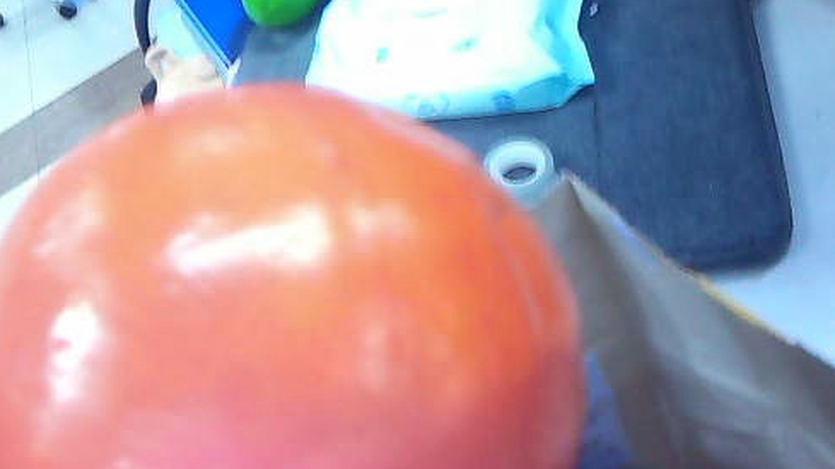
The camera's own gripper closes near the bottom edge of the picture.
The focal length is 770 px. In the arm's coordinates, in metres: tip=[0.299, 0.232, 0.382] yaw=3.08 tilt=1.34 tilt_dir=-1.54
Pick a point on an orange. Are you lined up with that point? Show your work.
Orange: pixel (272, 330)
Going straight down, the gripper lands at: (275, 456)
Gap right in the picture ≈ 0.016 m
Gap up in the picture ≈ -0.005 m, ignoring height (the point only appears above the landing spot because of the viewpoint)
Picture right, in the arm's axes = (cos(yaw), sin(yaw)) = (cos(3.08), sin(3.08)) = (-0.998, 0.062)
Picture up, in the arm's axes = (-sin(yaw), cos(yaw)) = (-0.062, -0.998)
Move = gap right * picture right + gap up * picture up = 0.016 * (-0.998, 0.062) + (-0.005) * (-0.062, -0.998) = (-0.016, 0.006) m
Goal = tip + move = (0.299, 0.232) + (-0.016, 0.006) = (0.283, 0.238) m
Distance to move = sqrt((-0.016)^2 + 0.006^2) = 0.017 m
Lined up (within 0.02 m)? 0.017 < 0.02, so yes
